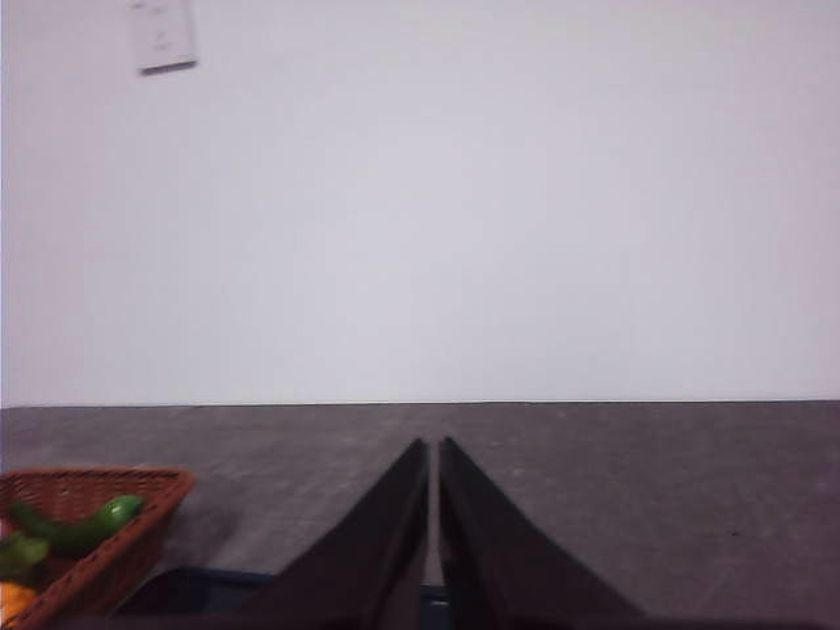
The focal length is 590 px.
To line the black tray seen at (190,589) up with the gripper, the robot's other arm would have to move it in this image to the right.
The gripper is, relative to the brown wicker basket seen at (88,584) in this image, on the right.
